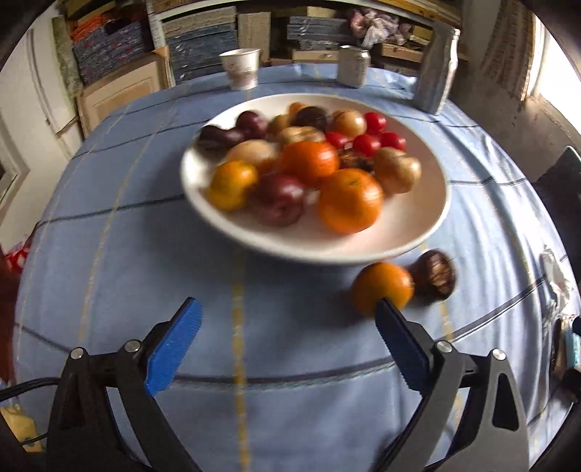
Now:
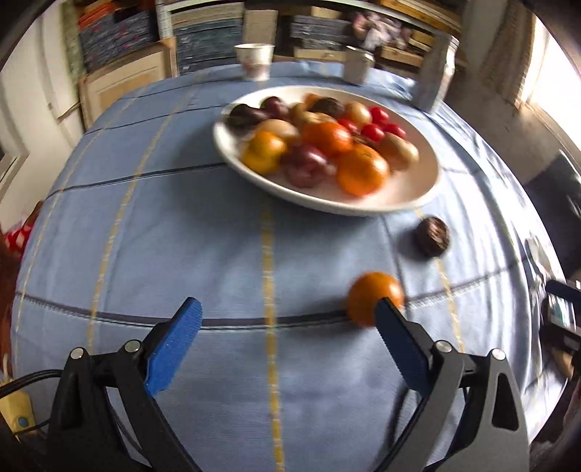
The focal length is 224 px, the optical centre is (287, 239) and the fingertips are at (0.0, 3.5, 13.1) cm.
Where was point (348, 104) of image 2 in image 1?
[338, 112]
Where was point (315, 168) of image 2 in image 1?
[288, 204]
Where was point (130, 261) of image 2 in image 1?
[107, 305]
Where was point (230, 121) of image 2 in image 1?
[200, 146]
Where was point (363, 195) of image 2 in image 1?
[351, 232]
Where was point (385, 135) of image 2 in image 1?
[380, 148]
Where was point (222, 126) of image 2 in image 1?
[192, 152]
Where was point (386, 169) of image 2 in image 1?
[379, 197]
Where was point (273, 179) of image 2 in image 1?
[239, 220]
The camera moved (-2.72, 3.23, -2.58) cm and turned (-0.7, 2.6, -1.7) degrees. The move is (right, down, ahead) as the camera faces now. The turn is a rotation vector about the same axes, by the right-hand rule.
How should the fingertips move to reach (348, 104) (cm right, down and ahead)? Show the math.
In image 1: (338, 112)
Lens distortion: too large to triangulate
Depth ≈ 24.7 cm
Right of the camera ≈ 8.0 cm
Down from the camera ≈ -17.8 cm
From the fingertips = (right, down, depth) - fingertips = (8.0, -17.8, 24.7) - (0.0, 3.5, 13.1) = (8.0, -21.3, 11.6) cm
Would the fingertips close on that exact spot? no
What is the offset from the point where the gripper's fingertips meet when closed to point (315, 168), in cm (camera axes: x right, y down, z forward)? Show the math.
In image 1: (288, 204)
Lens distortion: small
Corrected for the turn = (288, 204) rotated by (0.7, -2.6, 1.7) degrees = (279, 201)
Parallax in x = 279 - 315 = -36 px
Pixels from centre = 279 - 287 = -8 px
Depth = (focal length · move right - pixels from centre · move ahead) / parallax = (224 · (-2.72) - (-8) · (-2.58)) / (-36) = (-609.28 - 20.64) / (-36) = -629.92 / (-36) = 17.5 cm
Right of the camera ≈ 2.3 cm
Down from the camera ≈ -5.8 cm
From the fingertips = (right, down, depth) - fingertips = (2.3, -5.8, 17.5) - (0.0, 3.5, 13.1) = (2.3, -9.3, 4.4) cm
Would the fingertips close on that exact spot? no
